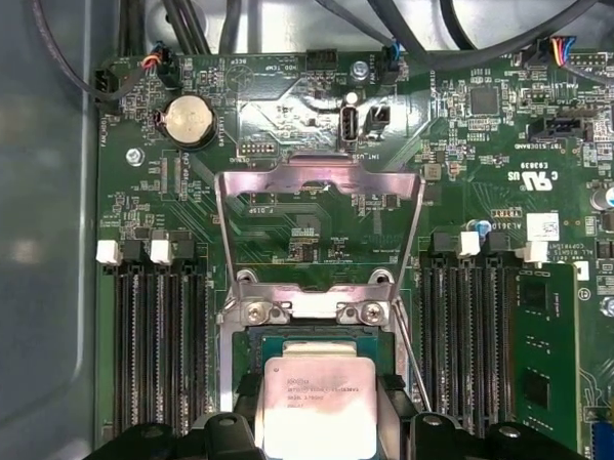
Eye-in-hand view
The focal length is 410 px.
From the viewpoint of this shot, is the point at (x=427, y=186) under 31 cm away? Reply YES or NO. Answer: YES
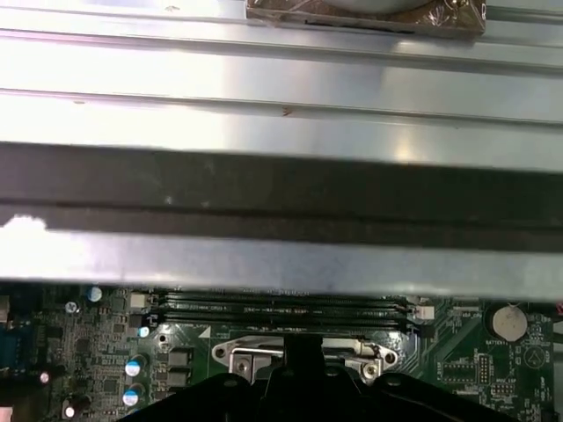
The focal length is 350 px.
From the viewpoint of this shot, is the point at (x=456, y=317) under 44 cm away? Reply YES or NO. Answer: YES
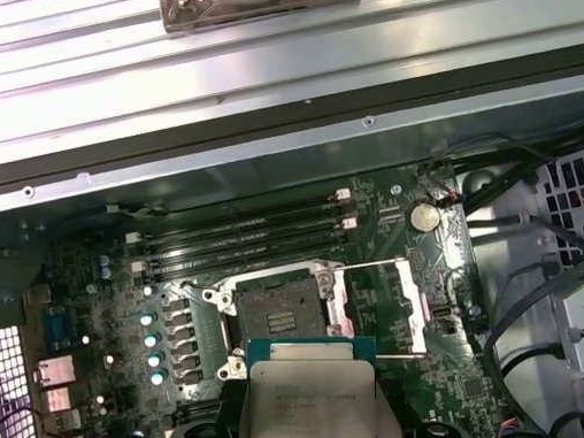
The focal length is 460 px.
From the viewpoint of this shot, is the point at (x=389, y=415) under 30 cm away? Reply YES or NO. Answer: YES
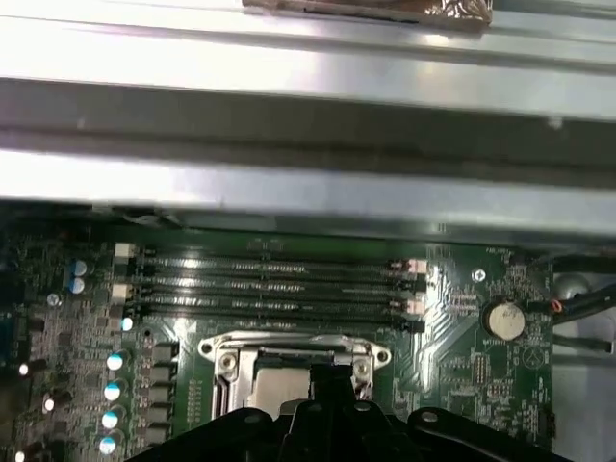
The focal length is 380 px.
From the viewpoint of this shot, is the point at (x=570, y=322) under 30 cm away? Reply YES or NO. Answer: YES
